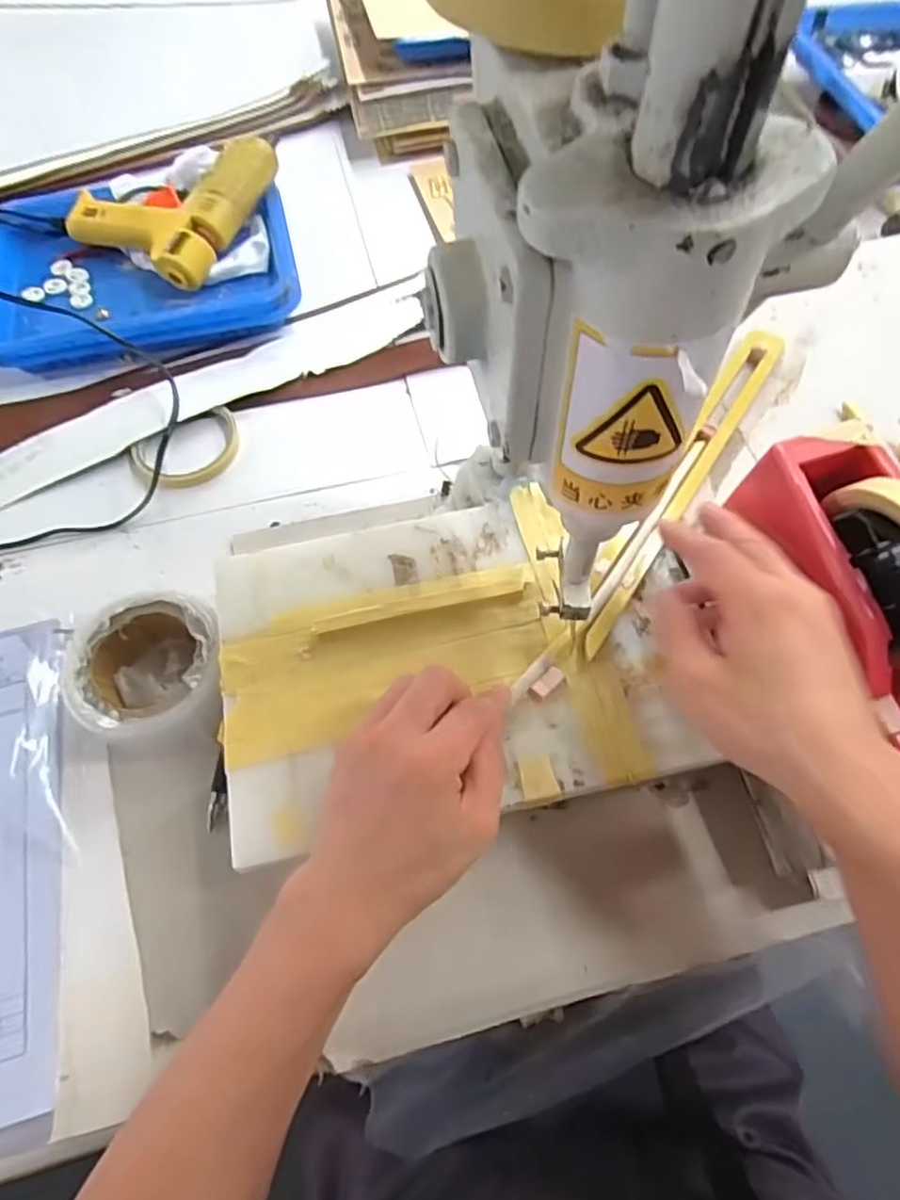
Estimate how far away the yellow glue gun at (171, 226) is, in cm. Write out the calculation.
Endpoints: (67, 233), (277, 160)
True size ≈ 21.8 cm
Apparent size = √((277 − 67)² + (233 − 160)²) = 222 px
Focal length ≈ 670 px
Distance = focal length × true size ÷ apparent size = 670 × 21.8 ÷ 222 = 65.8 cm
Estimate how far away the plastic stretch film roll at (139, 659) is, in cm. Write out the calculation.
Endpoints: (61, 671), (218, 671)
True size ≈ 10.6 cm
Apparent size = 218 − 61 = 157 px
Distance = focal length × true size ÷ apparent size = 670 × 10.6 ÷ 157 = 45.2 cm
